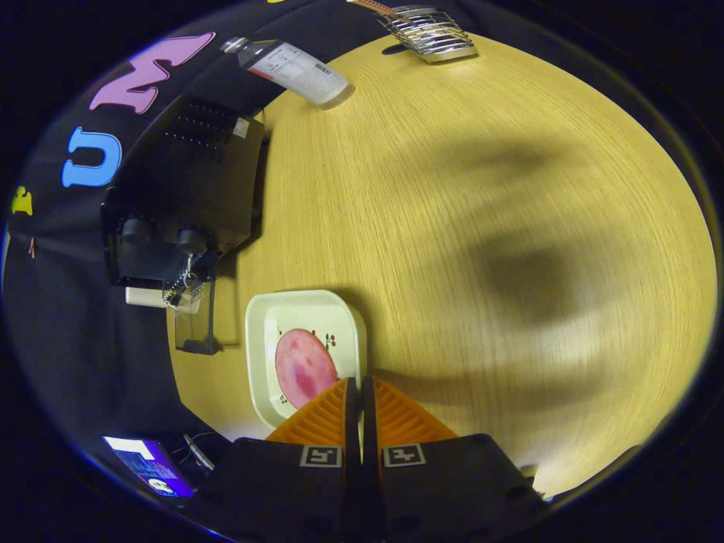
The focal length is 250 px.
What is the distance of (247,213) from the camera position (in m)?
0.254

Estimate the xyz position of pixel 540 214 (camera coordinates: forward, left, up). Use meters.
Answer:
(0.114, -0.104, 0.040)

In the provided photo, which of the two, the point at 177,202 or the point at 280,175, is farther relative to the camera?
the point at 280,175

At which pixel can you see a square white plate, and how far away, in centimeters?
(262,332), 22.0 centimeters

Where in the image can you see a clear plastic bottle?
(292,69)

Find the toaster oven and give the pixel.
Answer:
[186,196]

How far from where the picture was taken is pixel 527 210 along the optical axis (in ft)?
0.390

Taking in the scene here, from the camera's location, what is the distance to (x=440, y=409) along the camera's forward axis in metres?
0.134

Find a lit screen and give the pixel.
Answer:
[148,466]

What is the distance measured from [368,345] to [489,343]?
0.086m

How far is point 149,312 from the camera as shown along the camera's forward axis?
58.7 centimetres

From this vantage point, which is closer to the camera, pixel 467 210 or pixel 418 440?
pixel 418 440

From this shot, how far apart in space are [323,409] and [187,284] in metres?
0.266

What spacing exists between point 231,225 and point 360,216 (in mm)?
144

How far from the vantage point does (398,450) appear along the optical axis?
0.197ft

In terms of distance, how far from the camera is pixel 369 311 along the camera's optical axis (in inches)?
6.95

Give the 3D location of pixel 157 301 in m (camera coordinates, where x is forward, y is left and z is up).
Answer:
(0.541, 0.602, -0.093)

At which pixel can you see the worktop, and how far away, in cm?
(473, 196), 14.0 cm

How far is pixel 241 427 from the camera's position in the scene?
0.932ft

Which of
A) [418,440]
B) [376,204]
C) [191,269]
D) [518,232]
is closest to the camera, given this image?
[418,440]

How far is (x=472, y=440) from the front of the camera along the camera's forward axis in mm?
60

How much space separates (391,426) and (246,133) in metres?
0.404
